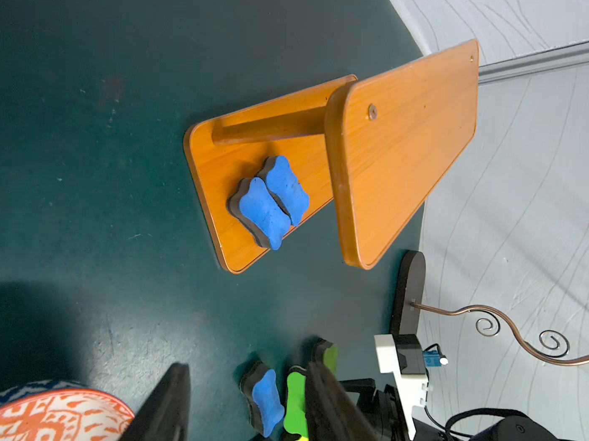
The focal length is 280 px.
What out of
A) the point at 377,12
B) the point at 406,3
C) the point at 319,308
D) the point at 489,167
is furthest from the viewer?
the point at 489,167

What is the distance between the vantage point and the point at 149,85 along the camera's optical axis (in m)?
0.19

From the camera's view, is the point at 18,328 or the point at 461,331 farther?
the point at 461,331

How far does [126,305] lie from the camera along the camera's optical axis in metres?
0.19

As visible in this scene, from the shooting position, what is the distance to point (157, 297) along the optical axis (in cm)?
21.0

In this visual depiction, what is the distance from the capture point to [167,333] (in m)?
0.22

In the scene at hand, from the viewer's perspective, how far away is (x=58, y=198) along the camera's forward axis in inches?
6.00

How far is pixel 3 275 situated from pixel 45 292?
23 millimetres

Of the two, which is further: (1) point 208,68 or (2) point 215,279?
(2) point 215,279

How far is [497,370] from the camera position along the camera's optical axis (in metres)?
0.68

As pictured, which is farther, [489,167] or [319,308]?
[489,167]

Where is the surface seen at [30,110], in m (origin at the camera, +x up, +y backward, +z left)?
(0.059, -0.139, 0.151)

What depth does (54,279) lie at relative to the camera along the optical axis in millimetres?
154

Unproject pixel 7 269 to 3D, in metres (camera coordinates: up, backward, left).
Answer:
(-0.026, -0.136, 0.164)

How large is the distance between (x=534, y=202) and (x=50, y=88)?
2.613 ft

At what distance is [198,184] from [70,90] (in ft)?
0.34

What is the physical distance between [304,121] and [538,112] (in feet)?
2.27

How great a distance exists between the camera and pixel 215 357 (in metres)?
0.26

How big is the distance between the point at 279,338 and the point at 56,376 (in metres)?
0.23

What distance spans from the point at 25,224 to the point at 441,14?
26.30 inches

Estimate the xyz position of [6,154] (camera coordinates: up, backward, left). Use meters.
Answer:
(0.034, -0.132, 0.159)

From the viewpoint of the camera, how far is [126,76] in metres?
0.18

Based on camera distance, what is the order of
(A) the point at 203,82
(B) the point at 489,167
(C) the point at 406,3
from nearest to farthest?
(A) the point at 203,82, (C) the point at 406,3, (B) the point at 489,167
